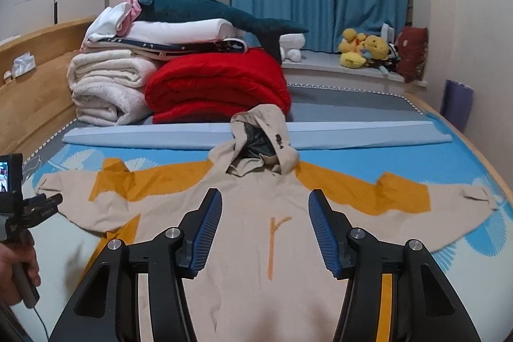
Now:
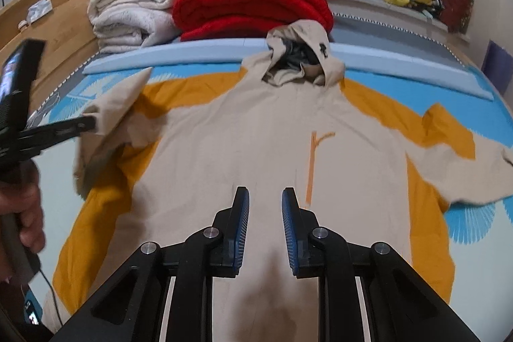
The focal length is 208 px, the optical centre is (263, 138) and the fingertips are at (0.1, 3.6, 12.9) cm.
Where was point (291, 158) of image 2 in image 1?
[254, 242]
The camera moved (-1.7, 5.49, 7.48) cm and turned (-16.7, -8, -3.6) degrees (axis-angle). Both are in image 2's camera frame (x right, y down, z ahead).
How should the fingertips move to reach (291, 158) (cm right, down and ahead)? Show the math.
Same point in image 1: (254, 242)
Lens distortion: too large to triangulate
Estimated depth ≈ 31.9 cm
Right of the camera = (x - centre x) × depth / focal length = (291 - 263) × 31.9 / 208 = 4.3 cm
Down from the camera = (y - centre y) × depth / focal length = (158 - 138) × 31.9 / 208 = 3.1 cm
From the fingertips = (right, down, depth) - fingertips = (4.3, 3.1, 31.9) - (0.1, 3.6, 12.9) = (4.2, -0.5, 19.0) cm
Between the fingers? no
